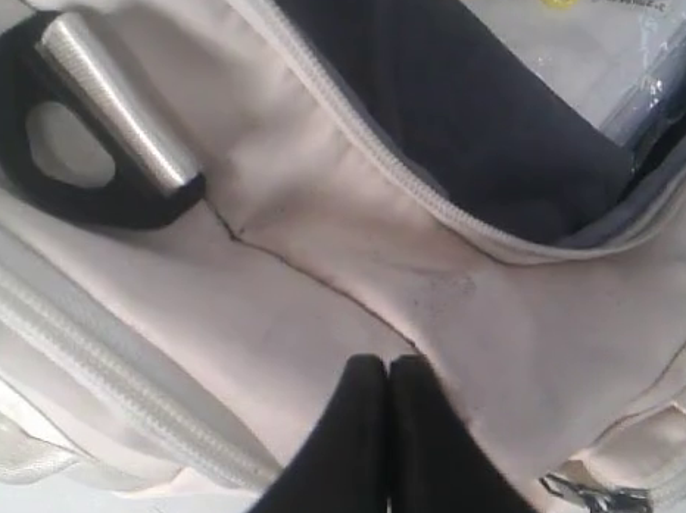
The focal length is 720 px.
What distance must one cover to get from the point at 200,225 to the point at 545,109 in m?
0.123

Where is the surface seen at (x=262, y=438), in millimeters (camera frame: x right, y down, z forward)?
(-15, 35, 143)

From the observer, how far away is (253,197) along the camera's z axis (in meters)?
0.166

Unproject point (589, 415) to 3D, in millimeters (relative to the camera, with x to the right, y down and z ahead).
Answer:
(60, 38, 176)

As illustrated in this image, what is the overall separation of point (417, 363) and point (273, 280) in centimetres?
5.3

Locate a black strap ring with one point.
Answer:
(11, 103)

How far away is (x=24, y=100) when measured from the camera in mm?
144

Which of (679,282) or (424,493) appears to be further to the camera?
(679,282)

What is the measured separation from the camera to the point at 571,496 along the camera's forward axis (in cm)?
20.1

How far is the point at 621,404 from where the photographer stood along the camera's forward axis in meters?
0.185

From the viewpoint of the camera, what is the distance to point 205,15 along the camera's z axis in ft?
0.497

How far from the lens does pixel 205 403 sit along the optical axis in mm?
141

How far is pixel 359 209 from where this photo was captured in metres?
0.172

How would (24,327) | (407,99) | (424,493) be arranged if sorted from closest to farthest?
(424,493) → (24,327) → (407,99)

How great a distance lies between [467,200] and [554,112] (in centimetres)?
5.5

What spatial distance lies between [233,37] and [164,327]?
0.206 ft

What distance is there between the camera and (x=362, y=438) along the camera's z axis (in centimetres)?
9.1

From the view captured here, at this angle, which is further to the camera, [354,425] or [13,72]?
[13,72]
